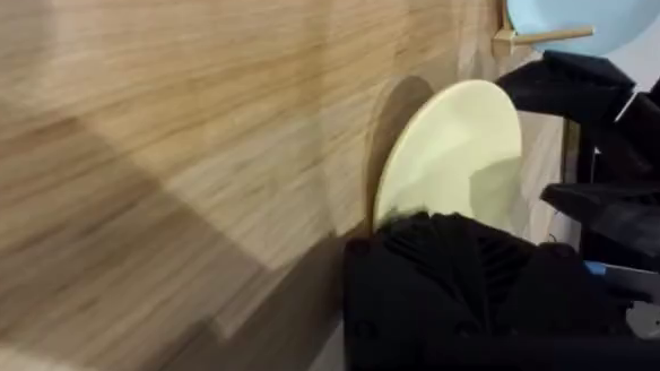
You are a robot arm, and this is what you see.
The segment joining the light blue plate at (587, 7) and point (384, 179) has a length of 26.1 centimetres.
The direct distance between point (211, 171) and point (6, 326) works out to 5.3 centimetres.
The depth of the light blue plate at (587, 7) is 32.1 centimetres.
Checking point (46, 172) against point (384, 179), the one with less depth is point (46, 172).
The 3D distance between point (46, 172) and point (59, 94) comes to 1.5 centimetres.
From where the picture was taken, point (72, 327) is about 8.2 centimetres away.
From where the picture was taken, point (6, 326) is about 7.3 centimetres away.
